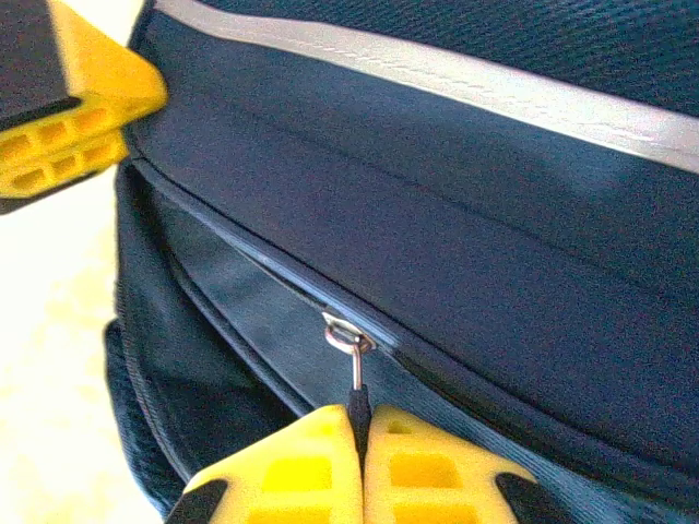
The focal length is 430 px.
Looking at the surface at (583, 418) and the surface at (381, 102), the camera sits closer to the surface at (583, 418).
Seen from the camera, the surface at (237, 145) lies at a depth of 124 mm.
In the depth comparison of the surface at (98, 487) and the surface at (480, 127), the closer one is the surface at (480, 127).
The surface at (370, 423) is at a depth of 82 mm.
Seen from the camera, the surface at (534, 127) lies at a depth of 81 mm.
The Euclidean distance from the surface at (237, 145) to the surface at (480, 127) measures 70 mm.
